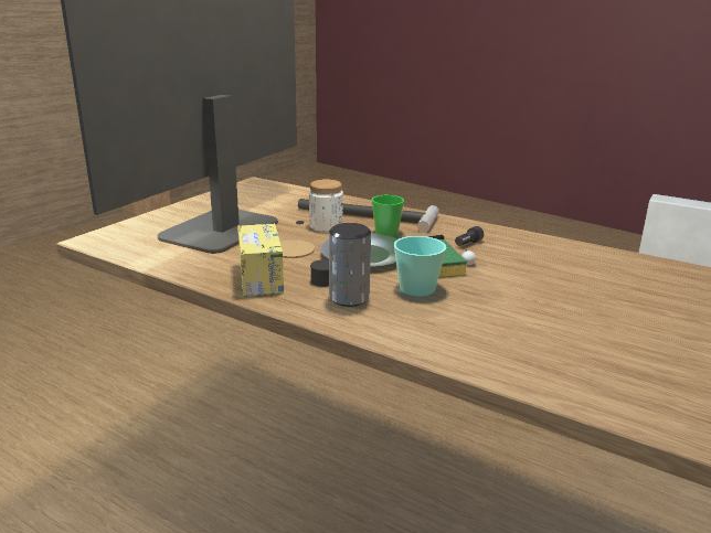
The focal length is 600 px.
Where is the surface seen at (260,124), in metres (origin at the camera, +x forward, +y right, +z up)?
(1.306, -0.211, 0.314)

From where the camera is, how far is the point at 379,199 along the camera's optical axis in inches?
49.21

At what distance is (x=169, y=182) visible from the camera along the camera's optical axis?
1.10 metres

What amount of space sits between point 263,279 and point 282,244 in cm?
21.5

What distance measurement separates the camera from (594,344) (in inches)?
34.15

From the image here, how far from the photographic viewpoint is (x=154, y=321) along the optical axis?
8.035 feet

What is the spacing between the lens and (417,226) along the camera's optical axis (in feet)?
4.17

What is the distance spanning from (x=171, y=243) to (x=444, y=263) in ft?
1.77

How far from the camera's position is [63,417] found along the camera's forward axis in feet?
6.20

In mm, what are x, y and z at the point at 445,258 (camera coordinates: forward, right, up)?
(1074, 161, 14)

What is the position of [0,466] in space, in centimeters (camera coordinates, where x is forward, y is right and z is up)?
(169.4, -99.6, -55.9)

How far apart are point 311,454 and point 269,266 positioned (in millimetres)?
954

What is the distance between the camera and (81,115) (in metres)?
0.91

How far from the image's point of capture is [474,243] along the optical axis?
1220mm

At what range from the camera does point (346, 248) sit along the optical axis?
91.7 cm

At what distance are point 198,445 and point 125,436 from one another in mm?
230

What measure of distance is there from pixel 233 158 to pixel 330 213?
0.23 metres

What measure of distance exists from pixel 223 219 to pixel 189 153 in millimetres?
155
